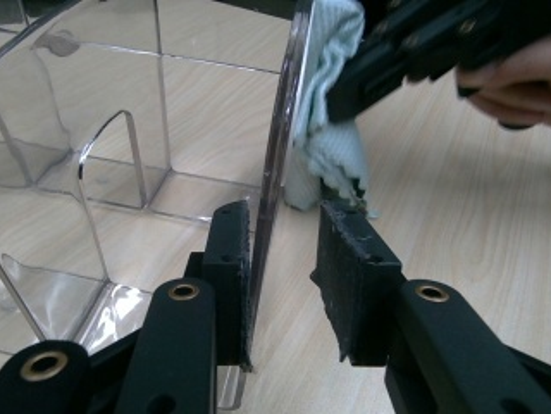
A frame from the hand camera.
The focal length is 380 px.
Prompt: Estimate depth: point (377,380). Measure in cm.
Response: Around 17.7 centimeters

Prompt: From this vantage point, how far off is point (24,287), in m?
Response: Around 0.192 meters

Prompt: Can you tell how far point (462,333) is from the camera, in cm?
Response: Around 5.9 centimeters

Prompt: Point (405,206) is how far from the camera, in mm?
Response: Around 264 millimeters

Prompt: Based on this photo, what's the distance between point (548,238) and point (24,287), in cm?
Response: Around 32.1 centimeters

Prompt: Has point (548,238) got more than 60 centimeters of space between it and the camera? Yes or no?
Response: No

